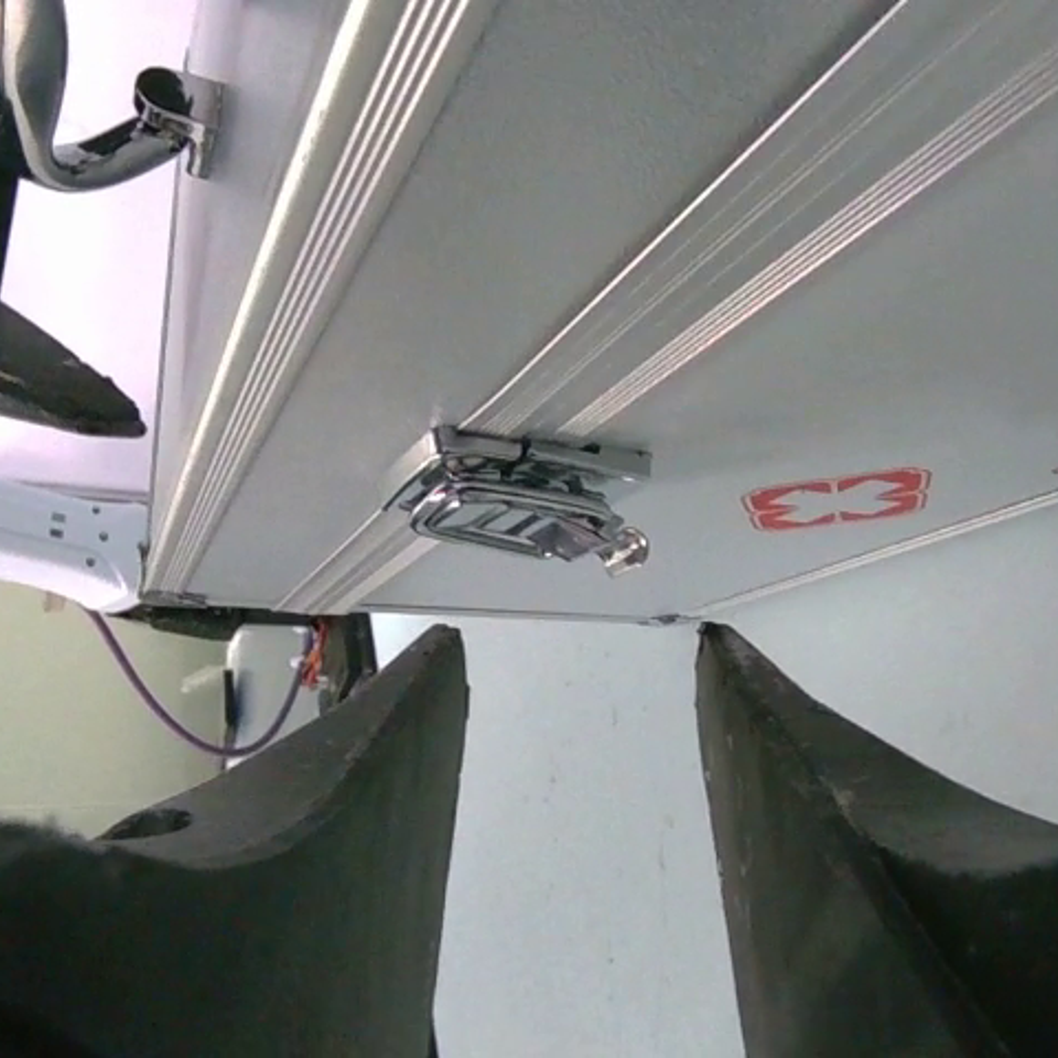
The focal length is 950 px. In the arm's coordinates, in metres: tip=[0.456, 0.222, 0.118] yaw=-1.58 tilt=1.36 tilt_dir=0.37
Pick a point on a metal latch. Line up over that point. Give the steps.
Metal latch: pixel (501, 494)
Spot straight below the gripper: (1006, 676)
Gap right in the image ≈ 0.009 m, after correcting for the viewing angle (in raw pixels, the point is left of the landing spot)
Gap up in the image ≈ 0.019 m
Image right, in the arm's axes = (cos(yaw), sin(yaw)) = (cos(-1.58), sin(-1.58)) = (-0.009, -1.000)
Image up, in the arm's axes = (-sin(yaw), cos(yaw)) = (1.000, -0.009)
Move = gap right × image right + gap up × image up = 0.009 × (-0.009, -1.000) + 0.019 × (1.000, -0.009) = (0.019, -0.009) m
Goal = tip + move = (0.456, 0.222) + (0.019, -0.009) = (0.475, 0.213) m
Length of the move = √(0.019² + (-0.009)²) = 0.021 m
Lined up before moving (within 0.02 m)? 0.021 ≥ 0.02, so no
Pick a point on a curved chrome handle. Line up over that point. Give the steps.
Curved chrome handle: pixel (27, 78)
Spot straight below the gripper: (1006, 676)
Gap right in the image ≈ -0.007 m
Gap up in the image ≈ 0.075 m
Image right, in the arm's axes = (cos(yaw), sin(yaw)) = (cos(-1.58), sin(-1.58)) = (-0.009, -1.000)
Image up, in the arm's axes = (-sin(yaw), cos(yaw)) = (1.000, -0.009)
Move = gap right × image right + gap up × image up = -0.007 × (-0.009, -1.000) + 0.075 × (1.000, -0.009) = (0.075, 0.006) m
Goal = tip + move = (0.456, 0.222) + (0.075, 0.006) = (0.531, 0.228) m
Length of the move = √(0.075² + 0.006²) = 0.075 m
Lined up before moving (within 0.02 m)? 0.075 ≥ 0.02, so no
